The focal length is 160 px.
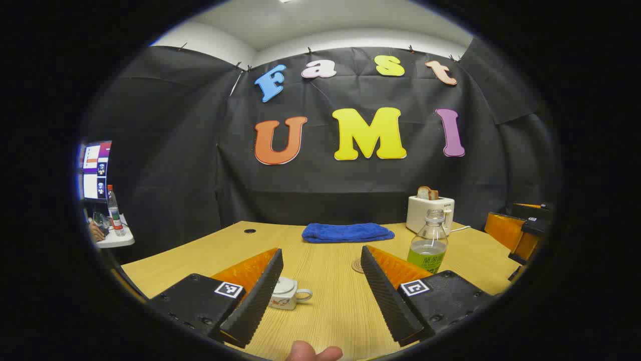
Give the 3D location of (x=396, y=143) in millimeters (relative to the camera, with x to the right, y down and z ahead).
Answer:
(344, -206, 644)

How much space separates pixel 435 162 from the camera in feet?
1.920

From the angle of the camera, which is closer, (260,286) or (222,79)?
(260,286)

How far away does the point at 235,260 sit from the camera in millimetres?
357

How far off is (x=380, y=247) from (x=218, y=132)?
1.123 metres

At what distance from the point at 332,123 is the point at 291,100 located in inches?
12.80

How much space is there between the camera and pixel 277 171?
30.78 inches

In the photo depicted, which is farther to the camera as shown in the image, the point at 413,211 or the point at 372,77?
the point at 372,77

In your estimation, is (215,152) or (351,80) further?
(215,152)

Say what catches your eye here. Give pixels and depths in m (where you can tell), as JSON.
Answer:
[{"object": "wooden table", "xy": [330, 311]}, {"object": "monitor", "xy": [95, 170]}, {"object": "clear uncapped water bottle", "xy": [428, 244]}, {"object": "small white teapot", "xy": [289, 293], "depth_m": 0.186}, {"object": "folded blue towel", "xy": [348, 232], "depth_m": 0.565}, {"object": "round coaster", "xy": [357, 265]}]

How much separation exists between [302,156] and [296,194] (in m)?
0.211

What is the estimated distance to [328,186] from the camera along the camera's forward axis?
2.362ft

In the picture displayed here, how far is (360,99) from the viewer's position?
0.698 metres

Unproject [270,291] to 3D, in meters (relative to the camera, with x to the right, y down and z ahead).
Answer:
(-0.038, 0.091, 0.090)

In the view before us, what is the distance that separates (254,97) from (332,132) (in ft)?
2.097

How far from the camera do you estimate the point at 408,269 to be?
0.089 metres

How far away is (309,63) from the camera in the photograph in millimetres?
800

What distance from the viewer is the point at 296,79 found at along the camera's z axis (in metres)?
0.816
